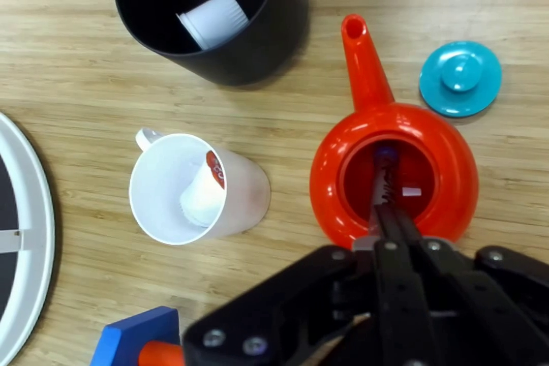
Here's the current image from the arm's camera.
I'm about to grab the white mug at (244, 191). How wide is it? Use inches. I'd estimate 2.7 inches.
Please, the length of the white mug at (244, 191)? Use inches. Somewhere around 3.8 inches.
Nearer to camera: the white mug at (244, 191), or the marker at (383, 177)? It looks like the marker is nearer.
What's the distance from my viewpoint to the white cup at (203, 197)? Use inches. The camera is 10.6 inches from the white cup at (203, 197).
